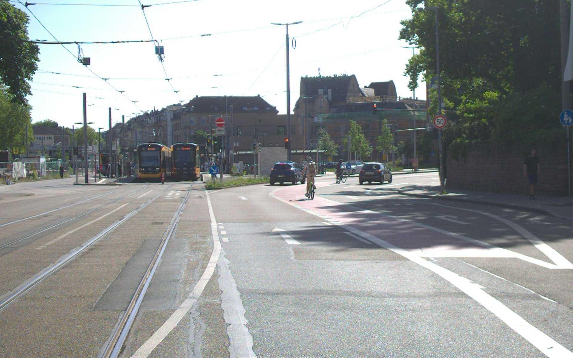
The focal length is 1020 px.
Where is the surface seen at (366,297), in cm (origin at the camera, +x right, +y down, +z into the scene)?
(94, 140, 1181)

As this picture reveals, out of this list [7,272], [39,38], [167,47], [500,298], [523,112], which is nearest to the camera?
[500,298]

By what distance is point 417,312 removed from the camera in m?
10.7

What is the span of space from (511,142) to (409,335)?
37.1 m

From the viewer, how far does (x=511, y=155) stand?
148 feet

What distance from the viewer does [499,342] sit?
8948 millimetres

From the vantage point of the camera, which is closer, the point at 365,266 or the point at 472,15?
the point at 365,266

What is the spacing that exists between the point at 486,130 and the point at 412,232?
119 feet

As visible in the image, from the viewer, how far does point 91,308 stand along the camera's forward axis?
424 inches

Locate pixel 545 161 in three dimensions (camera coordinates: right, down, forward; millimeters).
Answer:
(9499, -498, 37303)

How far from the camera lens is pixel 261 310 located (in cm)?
1069

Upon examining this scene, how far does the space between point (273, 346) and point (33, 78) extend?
4223 cm

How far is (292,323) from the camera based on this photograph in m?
9.63

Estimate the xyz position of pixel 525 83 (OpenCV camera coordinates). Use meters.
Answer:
(10.96, -4.17, 46.41)

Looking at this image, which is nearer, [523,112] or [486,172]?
[523,112]

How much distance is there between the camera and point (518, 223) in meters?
24.4

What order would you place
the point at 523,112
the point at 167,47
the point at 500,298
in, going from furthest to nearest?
1. the point at 523,112
2. the point at 167,47
3. the point at 500,298

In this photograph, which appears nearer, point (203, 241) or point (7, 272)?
point (7, 272)

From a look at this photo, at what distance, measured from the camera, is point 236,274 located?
1390 cm

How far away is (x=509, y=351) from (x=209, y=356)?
98.5 inches

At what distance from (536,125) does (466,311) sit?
3354 cm

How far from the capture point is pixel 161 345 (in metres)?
8.55

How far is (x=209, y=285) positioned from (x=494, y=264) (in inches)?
201
